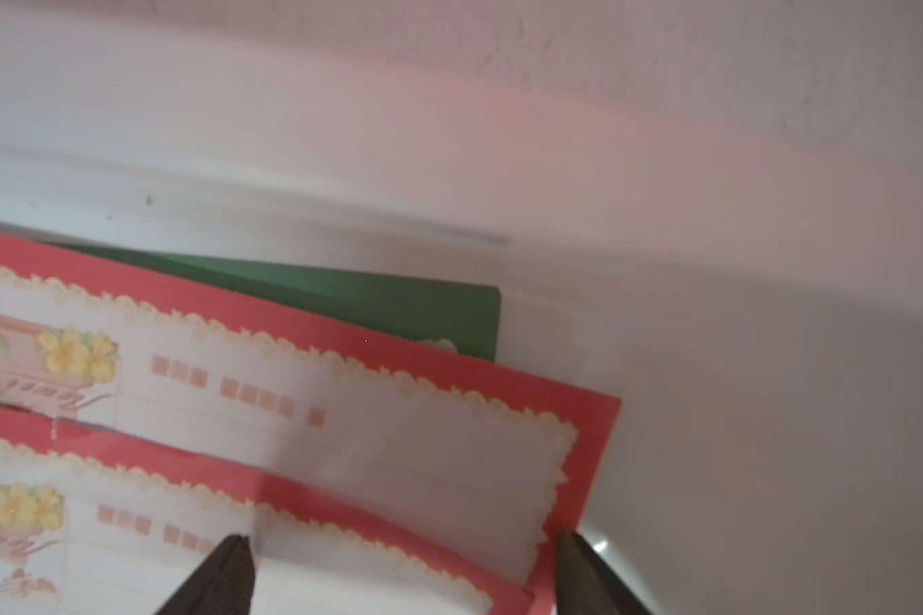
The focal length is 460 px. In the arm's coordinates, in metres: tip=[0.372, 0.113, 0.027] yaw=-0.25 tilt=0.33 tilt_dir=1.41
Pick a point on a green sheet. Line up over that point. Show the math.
Green sheet: pixel (376, 301)
Where the gripper would land: (411, 530)
Gap right in the image ≈ -0.008 m
Gap up in the image ≈ 0.049 m
Image right, in the arm's axes = (cos(yaw), sin(yaw)) = (cos(-0.25), sin(-0.25)) = (0.969, -0.247)
Image up, in the arm's axes = (-sin(yaw), cos(yaw)) = (0.247, 0.969)
Move = gap right × image right + gap up × image up = -0.008 × (0.969, -0.247) + 0.049 × (0.247, 0.969) = (0.004, 0.049) m
Goal = tip + move = (0.372, 0.113) + (0.004, 0.049) = (0.376, 0.162) m
Length of the move = √(0.004² + 0.049²) = 0.049 m
Lined up before moving (within 0.02 m)? 0.049 ≥ 0.02, so no
